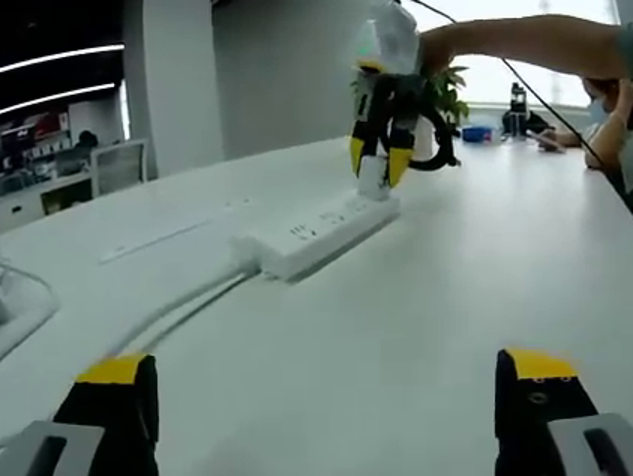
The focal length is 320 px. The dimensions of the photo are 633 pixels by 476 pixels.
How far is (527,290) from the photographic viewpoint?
0.210m

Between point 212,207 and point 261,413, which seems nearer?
point 261,413

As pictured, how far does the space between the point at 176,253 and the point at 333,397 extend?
25.7cm

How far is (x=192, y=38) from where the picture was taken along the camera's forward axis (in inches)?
97.35

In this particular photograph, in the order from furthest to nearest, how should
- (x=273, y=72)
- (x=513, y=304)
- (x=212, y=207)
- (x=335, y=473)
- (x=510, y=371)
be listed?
1. (x=273, y=72)
2. (x=212, y=207)
3. (x=513, y=304)
4. (x=335, y=473)
5. (x=510, y=371)

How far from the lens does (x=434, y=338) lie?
185 mm

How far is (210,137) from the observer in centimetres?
292.9

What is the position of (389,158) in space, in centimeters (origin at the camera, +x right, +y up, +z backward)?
(8.5, 9.1, -35.5)

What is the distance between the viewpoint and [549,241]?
0.901ft

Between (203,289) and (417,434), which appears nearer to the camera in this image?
(417,434)

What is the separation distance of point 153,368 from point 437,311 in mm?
181

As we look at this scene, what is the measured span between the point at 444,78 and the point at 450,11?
168.1 cm

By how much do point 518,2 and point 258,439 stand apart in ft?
8.529

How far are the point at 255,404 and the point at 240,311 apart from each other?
91 millimetres

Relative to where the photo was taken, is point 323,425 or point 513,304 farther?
point 513,304

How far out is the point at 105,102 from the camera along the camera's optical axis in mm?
4113

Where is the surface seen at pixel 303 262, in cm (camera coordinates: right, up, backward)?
(-1.1, -2.1, -27.8)

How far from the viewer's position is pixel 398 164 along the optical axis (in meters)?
0.353

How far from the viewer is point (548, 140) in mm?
794

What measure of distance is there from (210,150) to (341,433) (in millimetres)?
3167

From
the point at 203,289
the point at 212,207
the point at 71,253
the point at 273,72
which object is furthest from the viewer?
the point at 273,72

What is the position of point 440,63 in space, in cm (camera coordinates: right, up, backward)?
(14.9, 20.5, -31.8)

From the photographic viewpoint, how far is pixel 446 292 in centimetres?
22.9
